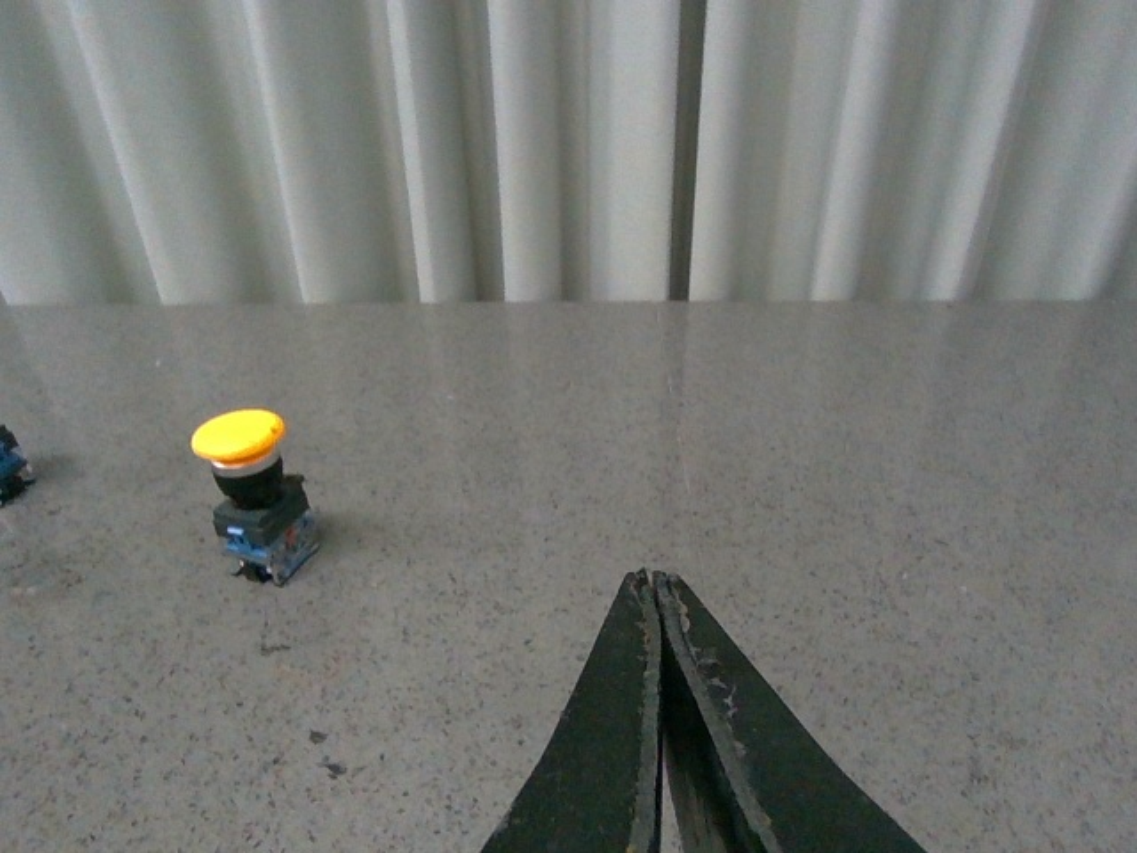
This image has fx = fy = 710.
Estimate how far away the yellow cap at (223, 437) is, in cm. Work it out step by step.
True size ≈ 3.8 cm
Opposite edges: (192, 437), (281, 437)
Apparent size = 281 - 192 = 89 px
Depth = focal length * true size / apparent size = 710 * 3.8 / 89 = 30.3 cm
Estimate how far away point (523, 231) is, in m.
0.672
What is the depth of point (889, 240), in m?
0.684
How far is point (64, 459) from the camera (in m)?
0.443
